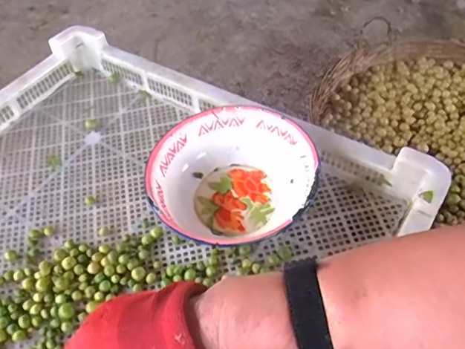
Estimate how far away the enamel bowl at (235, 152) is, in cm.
53.0
